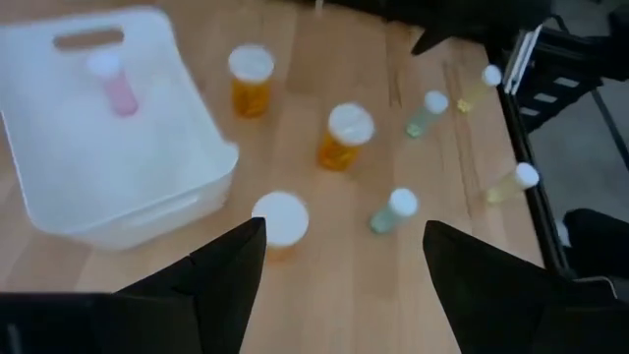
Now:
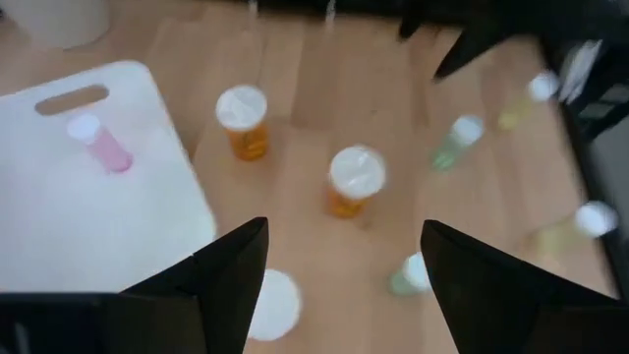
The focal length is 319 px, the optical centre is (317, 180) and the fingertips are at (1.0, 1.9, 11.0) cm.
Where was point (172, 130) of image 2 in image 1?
[189, 75]
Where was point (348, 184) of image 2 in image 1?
[344, 131]
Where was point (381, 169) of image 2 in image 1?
[371, 122]
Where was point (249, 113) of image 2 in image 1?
[258, 69]
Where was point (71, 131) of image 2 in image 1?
[91, 66]
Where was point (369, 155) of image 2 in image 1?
[360, 111]
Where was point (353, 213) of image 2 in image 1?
[342, 166]
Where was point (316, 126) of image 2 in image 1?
[309, 91]
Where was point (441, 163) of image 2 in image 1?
[413, 132]
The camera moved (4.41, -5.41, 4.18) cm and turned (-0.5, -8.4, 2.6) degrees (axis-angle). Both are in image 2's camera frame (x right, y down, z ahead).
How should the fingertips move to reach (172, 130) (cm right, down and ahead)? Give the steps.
In image 1: (189, 75)
Lens distortion: small
Corrected for the turn = (189, 75) rotated by (0.5, 8.4, -2.6) degrees = (236, 82)
Shift in x = 236 − 172 = 64 px
Pixels from centre = 236 − 317 = -81 px
Depth = (focal length × move right − pixels from centre × move ahead) / shift = (319 × 4.41 − (-81) × 4.18) / 64 = (1406.79 − (-338.58)) / 64 = 1745.37 / 64 = 27.3 cm
Right of the camera = (x − centre x) × depth / focal length = (172 − 317) × 27.3 / 319 = -12.4 cm
Down from the camera = (y − centre y) × depth / focal length = (130 − 180) × 27.3 / 319 = -4.3 cm
Offset = (right, down, depth) − fingertips = (-12.4, -4.3, 27.3) − (1.0, 1.9, 11.0) = (-13.4, -6.2, 16.3) cm
Would closing now pinch that exact spot? no
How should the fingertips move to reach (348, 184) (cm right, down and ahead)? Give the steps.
In image 1: (344, 131)
Lens distortion: small
Corrected for the turn = (344, 131) rotated by (0.5, 8.4, -2.6) degrees = (390, 125)
Shift in y = 125 − 184 = -59 px
Pixels from centre = 125 − 180 = -55 px
Depth = (focal length × move down − pixels from centre × move ahead) / shift = (319 × (-5.41) − (-55) × 4.18) / (-59) = (-1725.79 − (-229.9)) / (-59) = -1495.89 / (-59) = 25.4 cm
Right of the camera = (x − centre x) × depth / focal length = (348 − 317) × 25.4 / 319 = 2.5 cm
Down from the camera = (y − centre y) × depth / focal length = (184 − 180) × 25.4 / 319 = 0.3 cm
Offset = (right, down, depth) − fingertips = (2.5, 0.3, 25.4) − (1.0, 1.9, 11.0) = (1.5, -1.6, 14.4) cm
Would closing now pinch that exact spot? no
